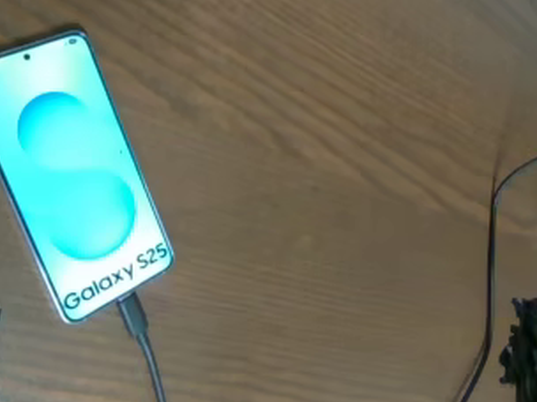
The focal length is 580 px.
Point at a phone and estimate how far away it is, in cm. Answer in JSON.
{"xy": [32, 89], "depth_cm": 29.5}
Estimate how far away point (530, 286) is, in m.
0.582
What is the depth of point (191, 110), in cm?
36.0
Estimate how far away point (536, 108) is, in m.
0.606
